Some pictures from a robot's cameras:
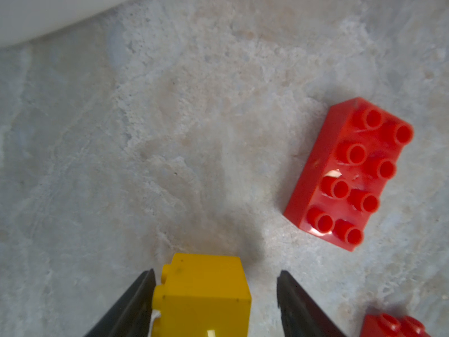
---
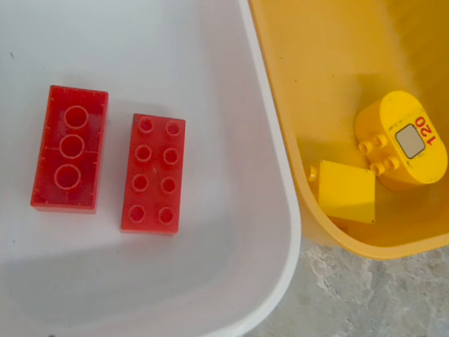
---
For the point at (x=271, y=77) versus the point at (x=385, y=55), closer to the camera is the point at (x=271, y=77).
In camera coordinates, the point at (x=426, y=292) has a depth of 11.5 in.
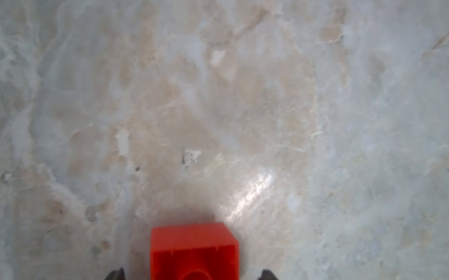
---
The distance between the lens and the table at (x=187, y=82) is 3.9 in.
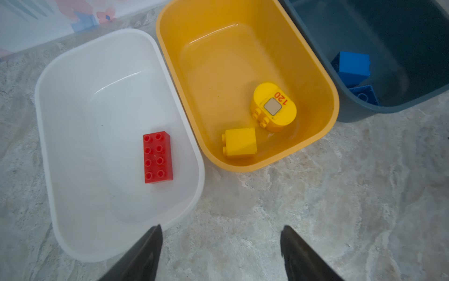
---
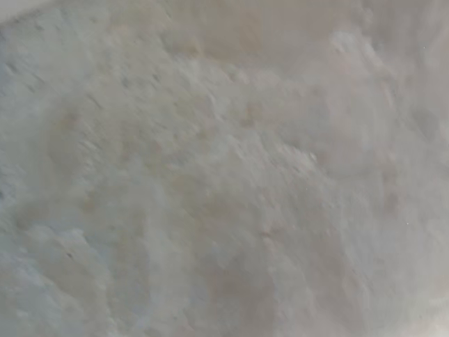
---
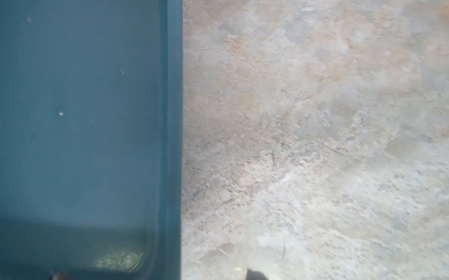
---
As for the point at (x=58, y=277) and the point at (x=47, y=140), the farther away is the point at (x=47, y=140).
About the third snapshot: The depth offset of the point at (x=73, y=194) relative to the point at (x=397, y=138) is -1.8 in.
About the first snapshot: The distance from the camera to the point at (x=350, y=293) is 4.8 in.
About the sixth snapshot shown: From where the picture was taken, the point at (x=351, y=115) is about 7.1 in away.
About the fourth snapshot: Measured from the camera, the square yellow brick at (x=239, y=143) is 7.8 in away.
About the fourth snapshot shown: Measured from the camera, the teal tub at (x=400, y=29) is 8.8 in away.
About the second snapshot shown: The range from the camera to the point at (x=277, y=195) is 8.6 in.
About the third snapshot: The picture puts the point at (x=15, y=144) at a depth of 3.2 in.
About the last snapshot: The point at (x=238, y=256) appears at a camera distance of 6.9 in.
